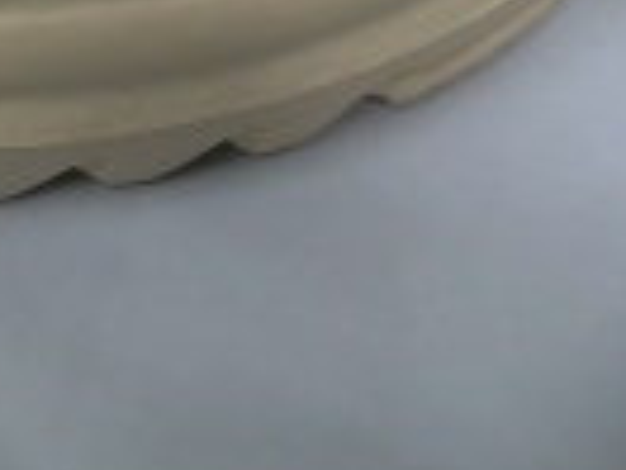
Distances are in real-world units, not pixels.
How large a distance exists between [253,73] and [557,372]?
0.05 metres

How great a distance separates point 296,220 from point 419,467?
3.1cm

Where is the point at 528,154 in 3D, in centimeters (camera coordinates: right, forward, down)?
(2.5, 12.8, -1.0)

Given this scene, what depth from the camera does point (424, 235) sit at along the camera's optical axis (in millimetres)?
124

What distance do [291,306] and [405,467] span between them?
0.02 metres

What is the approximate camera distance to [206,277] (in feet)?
0.39

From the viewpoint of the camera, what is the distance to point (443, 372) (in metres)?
0.12

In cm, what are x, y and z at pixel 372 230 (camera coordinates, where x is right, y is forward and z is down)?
(0.6, 12.3, -0.1)

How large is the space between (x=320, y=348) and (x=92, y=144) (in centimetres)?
3.4

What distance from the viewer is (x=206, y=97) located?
0.11m

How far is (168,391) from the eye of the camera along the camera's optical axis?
11.6cm

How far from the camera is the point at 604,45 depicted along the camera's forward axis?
0.13 meters

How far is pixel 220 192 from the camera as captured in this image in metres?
0.12

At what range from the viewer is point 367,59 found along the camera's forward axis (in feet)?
0.37

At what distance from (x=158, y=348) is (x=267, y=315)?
0.043 ft

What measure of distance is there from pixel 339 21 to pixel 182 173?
29 millimetres

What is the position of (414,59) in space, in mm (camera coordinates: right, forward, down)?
(11, 118, -20)

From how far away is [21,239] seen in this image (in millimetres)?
119
